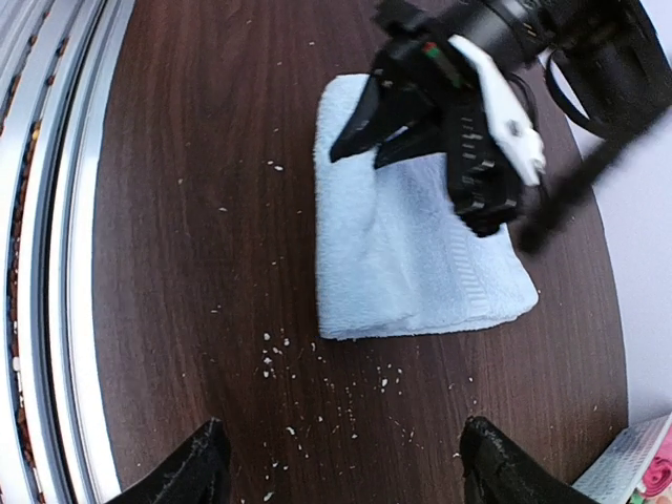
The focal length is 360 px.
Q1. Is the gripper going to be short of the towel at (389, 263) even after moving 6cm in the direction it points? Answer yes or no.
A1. Yes.

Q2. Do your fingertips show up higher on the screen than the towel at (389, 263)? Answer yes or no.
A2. No.

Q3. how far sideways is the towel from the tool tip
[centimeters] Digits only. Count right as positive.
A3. 2.6

